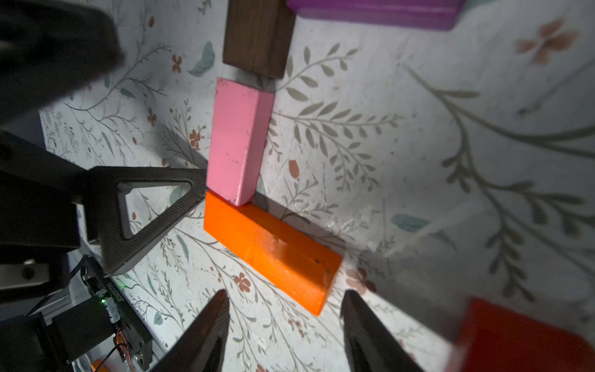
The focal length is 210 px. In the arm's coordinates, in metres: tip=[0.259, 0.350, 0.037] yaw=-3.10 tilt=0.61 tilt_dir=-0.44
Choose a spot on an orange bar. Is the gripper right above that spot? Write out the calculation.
Orange bar: at (298, 264)
Where the gripper would land: (302, 285)
Gap right in the image ≈ -0.003 m
Gap up in the image ≈ 0.010 m
Image right, in the arm's axes = (cos(yaw), sin(yaw)) = (cos(-3.10), sin(-3.10)) = (-0.999, -0.042)
Image up, in the arm's axes = (-sin(yaw), cos(yaw)) = (0.042, -0.999)
Move = gap right × image right + gap up × image up = -0.003 × (-0.999, -0.042) + 0.010 × (0.042, -0.999) = (0.003, -0.010) m
Target = tip + move = (0.259, 0.350) + (0.003, -0.010) = (0.262, 0.340) m
Distance to move = √(0.003² + (-0.010)²) = 0.010 m
Lined up (within 0.02 m)? 0.010 < 0.02, so yes
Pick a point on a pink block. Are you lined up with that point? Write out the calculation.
Pink block: at (242, 104)
Where the gripper would land: (302, 285)
Gap right in the image ≈ -0.034 m
Gap up in the image ≈ 0.082 m
Image right, in the arm's axes = (cos(yaw), sin(yaw)) = (cos(-3.10), sin(-3.10)) = (-0.999, -0.042)
Image up, in the arm's axes = (-sin(yaw), cos(yaw)) = (0.042, -0.999)
Move = gap right × image right + gap up × image up = -0.034 × (-0.999, -0.042) + 0.082 × (0.042, -0.999) = (0.037, -0.080) m
Target = tip + move = (0.259, 0.350) + (0.037, -0.080) = (0.296, 0.270) m
Distance to move = √(0.037² + (-0.080)²) = 0.088 m
Lined up (within 0.02 m)? 0.088 ≥ 0.02, so no
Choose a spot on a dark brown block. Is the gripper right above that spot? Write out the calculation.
Dark brown block: at (259, 27)
Where the gripper would land: (302, 285)
Gap right in the image ≈ -0.021 m
Gap up in the image ≈ 0.111 m
Image right, in the arm's axes = (cos(yaw), sin(yaw)) = (cos(-3.10), sin(-3.10)) = (-0.999, -0.042)
Image up, in the arm's axes = (-sin(yaw), cos(yaw)) = (0.042, -0.999)
Move = gap right × image right + gap up × image up = -0.021 × (-0.999, -0.042) + 0.111 × (0.042, -0.999) = (0.026, -0.110) m
Target = tip + move = (0.259, 0.350) + (0.026, -0.110) = (0.285, 0.240) m
Distance to move = √(0.026² + (-0.110)²) = 0.113 m
Lined up (within 0.02 m)? 0.113 ≥ 0.02, so no
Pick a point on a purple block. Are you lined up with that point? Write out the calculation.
Purple block: at (432, 14)
Where the gripper would land: (302, 285)
Gap right in the image ≈ 0.042 m
Gap up in the image ≈ 0.101 m
Image right, in the arm's axes = (cos(yaw), sin(yaw)) = (cos(-3.10), sin(-3.10)) = (-0.999, -0.042)
Image up, in the arm's axes = (-sin(yaw), cos(yaw)) = (0.042, -0.999)
Move = gap right × image right + gap up × image up = 0.042 × (-0.999, -0.042) + 0.101 × (0.042, -0.999) = (-0.038, -0.103) m
Target = tip + move = (0.259, 0.350) + (-0.038, -0.103) = (0.221, 0.247) m
Distance to move = √((-0.038)² + (-0.103)²) = 0.110 m
Lined up (within 0.02 m)? 0.110 ≥ 0.02, so no
